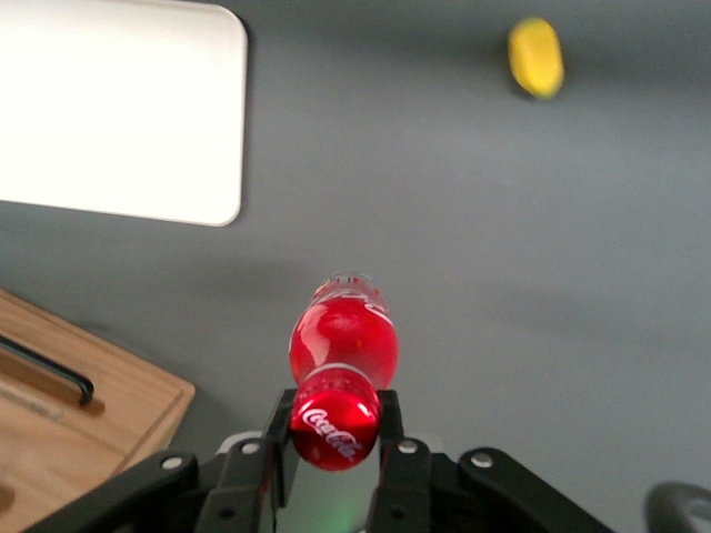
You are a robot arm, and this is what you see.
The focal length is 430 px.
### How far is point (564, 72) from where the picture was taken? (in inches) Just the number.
20.6

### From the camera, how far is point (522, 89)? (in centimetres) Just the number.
52.8

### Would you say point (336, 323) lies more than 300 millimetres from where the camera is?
No

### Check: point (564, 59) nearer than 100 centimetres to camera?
Yes

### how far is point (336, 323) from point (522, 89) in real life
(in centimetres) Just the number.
48.0

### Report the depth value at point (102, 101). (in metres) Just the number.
0.538

